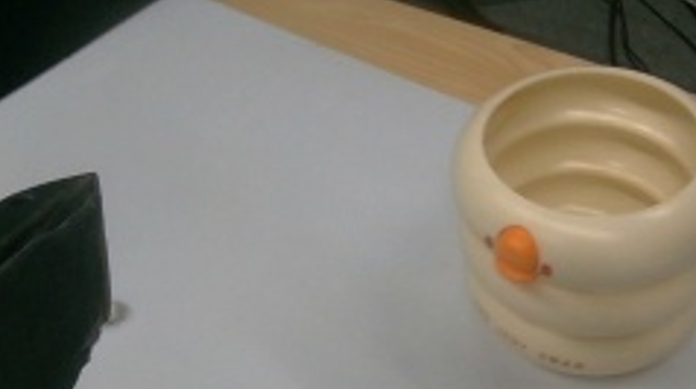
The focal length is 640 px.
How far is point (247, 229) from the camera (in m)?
0.375
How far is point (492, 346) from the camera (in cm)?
29.2
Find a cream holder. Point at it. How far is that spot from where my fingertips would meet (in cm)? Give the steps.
Where the fingertips would meet: at (400, 200), depth: about 11.2 cm
Cream holder: at (595, 156), depth: about 29.1 cm
Forward = object depth - fingertip depth = 29.1 - 11.2 = 17.9 cm
Right of the fingertips: about 10.4 cm
Down from the fingertips: about -1.0 cm
Straight-line distance = sqrt(forward^2 + right^2 + down^2) = sqrt(17.9^2 + 10.4^2 + (-1.0)^2) = 20.7 cm
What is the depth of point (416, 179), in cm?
37.5
